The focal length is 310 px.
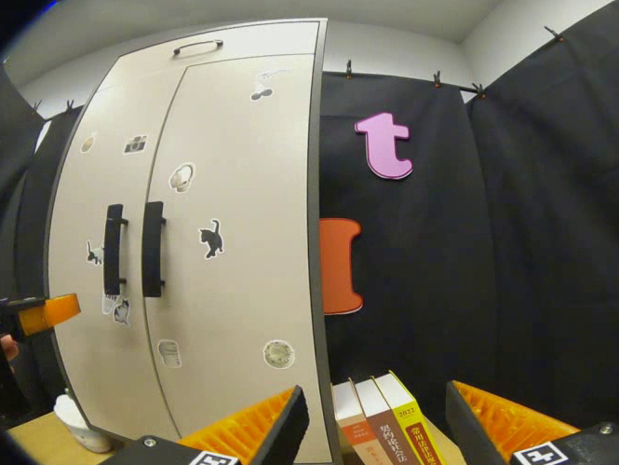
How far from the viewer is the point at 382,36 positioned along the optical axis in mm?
1797

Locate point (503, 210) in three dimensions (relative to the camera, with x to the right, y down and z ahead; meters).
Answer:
(0.630, -0.093, 0.828)

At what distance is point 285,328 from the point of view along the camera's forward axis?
38.4 centimetres

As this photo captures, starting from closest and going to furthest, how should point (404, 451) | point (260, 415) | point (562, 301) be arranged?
point (260, 415) → point (404, 451) → point (562, 301)

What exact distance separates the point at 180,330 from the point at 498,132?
114.0 cm

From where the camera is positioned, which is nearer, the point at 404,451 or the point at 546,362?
the point at 404,451

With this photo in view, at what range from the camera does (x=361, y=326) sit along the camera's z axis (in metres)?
0.822

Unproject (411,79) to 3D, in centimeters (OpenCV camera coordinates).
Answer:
(39.2, -74.2, 105.2)

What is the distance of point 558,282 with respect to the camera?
58.4 cm

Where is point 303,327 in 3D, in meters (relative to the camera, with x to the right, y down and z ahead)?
(-0.011, 0.144, 0.384)

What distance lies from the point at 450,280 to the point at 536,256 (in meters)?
0.285

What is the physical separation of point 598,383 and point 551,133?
2.684ft

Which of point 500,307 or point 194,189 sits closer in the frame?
point 194,189

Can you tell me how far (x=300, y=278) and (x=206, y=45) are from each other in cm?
58.7

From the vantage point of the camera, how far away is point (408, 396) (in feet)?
1.363

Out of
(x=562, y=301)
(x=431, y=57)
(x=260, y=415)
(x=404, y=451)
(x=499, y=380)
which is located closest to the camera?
(x=260, y=415)

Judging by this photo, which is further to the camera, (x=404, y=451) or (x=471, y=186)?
(x=471, y=186)

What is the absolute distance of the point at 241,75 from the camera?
46.8cm

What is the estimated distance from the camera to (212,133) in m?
0.439

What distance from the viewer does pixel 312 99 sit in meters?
0.452

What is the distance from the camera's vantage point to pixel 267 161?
1.400ft

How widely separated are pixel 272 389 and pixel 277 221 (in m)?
0.271

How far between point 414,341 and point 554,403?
499 millimetres
